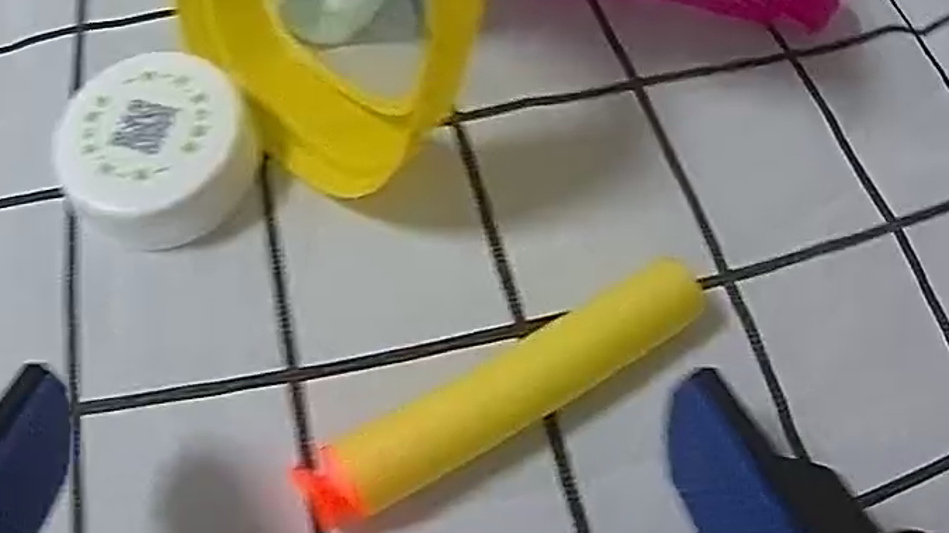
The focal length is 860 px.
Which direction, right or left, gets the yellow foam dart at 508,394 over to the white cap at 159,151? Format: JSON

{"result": "left"}

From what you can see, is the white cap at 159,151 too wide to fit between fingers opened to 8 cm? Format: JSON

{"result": false}

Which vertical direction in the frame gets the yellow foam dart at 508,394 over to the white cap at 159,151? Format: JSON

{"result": "up"}

